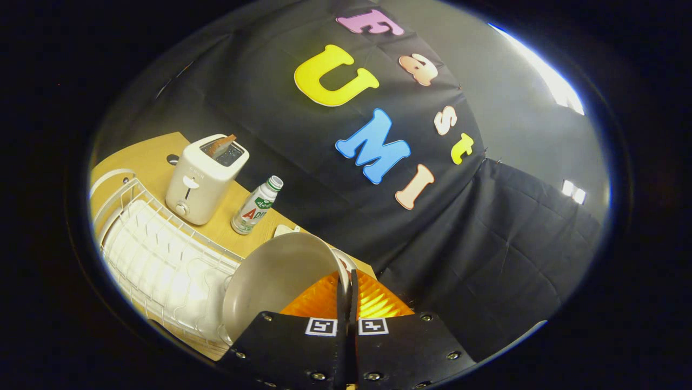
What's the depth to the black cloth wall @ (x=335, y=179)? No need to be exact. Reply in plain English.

The black cloth wall @ (x=335, y=179) is at a depth of 82 cm.

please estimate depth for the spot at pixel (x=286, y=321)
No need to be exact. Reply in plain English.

As far as I can tell, the spot at pixel (x=286, y=321) is 6 cm from the camera.

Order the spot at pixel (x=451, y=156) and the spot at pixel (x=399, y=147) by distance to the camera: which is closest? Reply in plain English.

Of the spot at pixel (x=399, y=147) and the spot at pixel (x=451, y=156), the one nearer the lens is the spot at pixel (x=399, y=147).

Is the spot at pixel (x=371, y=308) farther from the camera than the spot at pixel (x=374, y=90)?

No

